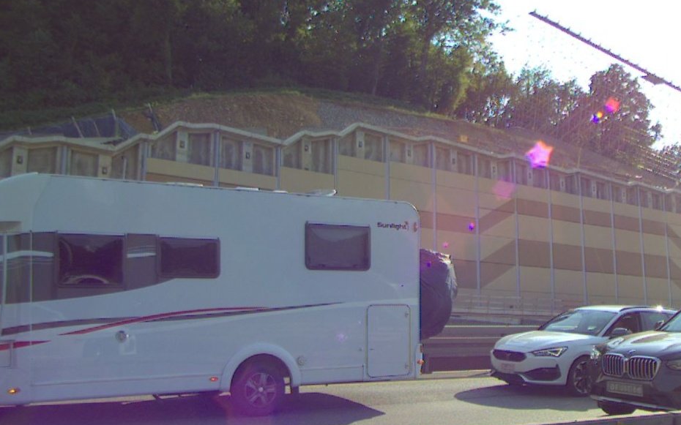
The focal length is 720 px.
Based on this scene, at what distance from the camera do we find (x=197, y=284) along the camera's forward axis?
8.59m

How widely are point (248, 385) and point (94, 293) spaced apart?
209 centimetres

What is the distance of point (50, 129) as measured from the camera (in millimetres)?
51787

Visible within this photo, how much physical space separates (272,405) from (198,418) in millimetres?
1044

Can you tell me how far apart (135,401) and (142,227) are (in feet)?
7.87

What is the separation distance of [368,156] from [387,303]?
50.3 meters

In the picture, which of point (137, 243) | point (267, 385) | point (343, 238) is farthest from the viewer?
point (343, 238)

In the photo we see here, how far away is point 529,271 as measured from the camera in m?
67.4

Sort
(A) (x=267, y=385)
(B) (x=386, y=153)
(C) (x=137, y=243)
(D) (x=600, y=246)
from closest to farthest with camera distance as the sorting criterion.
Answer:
(C) (x=137, y=243), (A) (x=267, y=385), (B) (x=386, y=153), (D) (x=600, y=246)

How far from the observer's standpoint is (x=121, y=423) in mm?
7928

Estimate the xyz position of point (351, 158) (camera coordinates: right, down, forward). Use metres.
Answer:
(0.94, -4.12, 58.90)

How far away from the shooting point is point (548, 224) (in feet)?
231

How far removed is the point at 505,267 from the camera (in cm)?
6563

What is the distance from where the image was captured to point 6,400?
767 centimetres

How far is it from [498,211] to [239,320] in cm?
5998

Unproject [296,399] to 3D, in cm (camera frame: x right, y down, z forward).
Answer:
(-61, 245, 968)

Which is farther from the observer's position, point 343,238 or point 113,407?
point 343,238

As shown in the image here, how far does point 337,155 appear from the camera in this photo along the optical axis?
191ft

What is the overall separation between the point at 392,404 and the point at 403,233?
2.25 metres

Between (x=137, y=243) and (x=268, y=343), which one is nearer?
(x=137, y=243)

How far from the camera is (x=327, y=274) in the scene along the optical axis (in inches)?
371

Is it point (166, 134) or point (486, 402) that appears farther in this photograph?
point (166, 134)

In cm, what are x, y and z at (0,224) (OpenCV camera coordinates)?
(-357, 13, 784)
